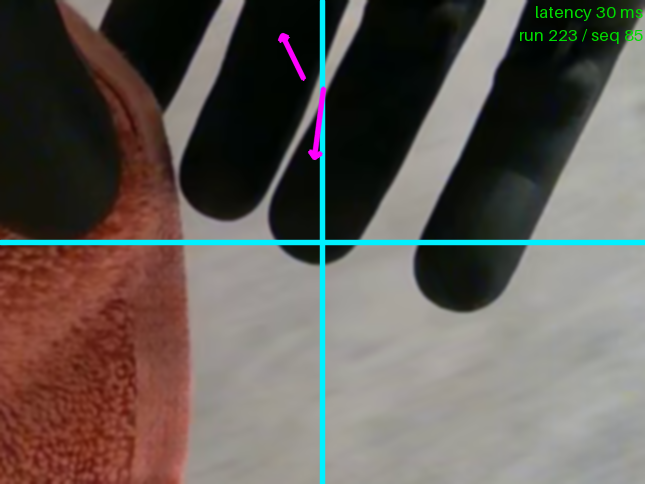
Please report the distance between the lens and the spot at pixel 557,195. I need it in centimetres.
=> 63.6
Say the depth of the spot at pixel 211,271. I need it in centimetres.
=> 53.6
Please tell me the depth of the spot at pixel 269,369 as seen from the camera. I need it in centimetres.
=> 54.1
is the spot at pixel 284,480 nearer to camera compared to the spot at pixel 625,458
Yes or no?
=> Yes.
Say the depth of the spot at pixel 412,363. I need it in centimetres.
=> 57.7
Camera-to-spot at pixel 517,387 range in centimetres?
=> 60.3
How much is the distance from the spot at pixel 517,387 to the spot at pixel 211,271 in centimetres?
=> 23.8
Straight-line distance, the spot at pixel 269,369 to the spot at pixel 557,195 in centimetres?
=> 25.7
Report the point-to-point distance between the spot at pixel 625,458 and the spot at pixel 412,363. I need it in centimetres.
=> 18.4
